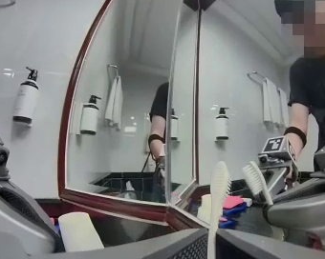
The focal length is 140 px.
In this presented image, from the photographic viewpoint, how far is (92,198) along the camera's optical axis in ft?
1.15

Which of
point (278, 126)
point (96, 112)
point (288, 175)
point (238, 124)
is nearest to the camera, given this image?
point (288, 175)

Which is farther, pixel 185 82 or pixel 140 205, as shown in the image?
pixel 185 82

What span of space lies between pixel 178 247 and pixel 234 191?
790 millimetres

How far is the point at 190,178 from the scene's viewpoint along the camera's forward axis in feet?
2.00

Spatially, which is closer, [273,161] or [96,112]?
[273,161]

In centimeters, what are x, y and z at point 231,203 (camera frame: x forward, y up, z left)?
(49.3, -30.8, -27.3)

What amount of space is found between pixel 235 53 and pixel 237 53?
2.7 centimetres

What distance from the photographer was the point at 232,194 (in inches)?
26.61

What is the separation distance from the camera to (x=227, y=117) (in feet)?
2.14

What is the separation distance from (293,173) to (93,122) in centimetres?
72.5

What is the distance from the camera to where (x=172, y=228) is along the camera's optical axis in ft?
0.74

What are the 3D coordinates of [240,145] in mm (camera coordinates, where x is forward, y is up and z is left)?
(752, -84, -449)

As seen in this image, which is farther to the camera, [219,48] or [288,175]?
[219,48]

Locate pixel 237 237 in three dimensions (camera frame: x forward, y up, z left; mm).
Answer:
(71, -74, -47)

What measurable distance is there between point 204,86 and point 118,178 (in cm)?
126.0

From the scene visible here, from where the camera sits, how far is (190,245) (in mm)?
68

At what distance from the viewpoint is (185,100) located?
0.69 meters

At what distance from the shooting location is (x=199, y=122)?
664mm

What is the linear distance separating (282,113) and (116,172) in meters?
1.64

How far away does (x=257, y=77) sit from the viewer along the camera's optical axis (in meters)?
0.92

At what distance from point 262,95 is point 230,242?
1.17m

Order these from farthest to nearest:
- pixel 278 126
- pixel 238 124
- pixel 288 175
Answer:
pixel 278 126 → pixel 238 124 → pixel 288 175
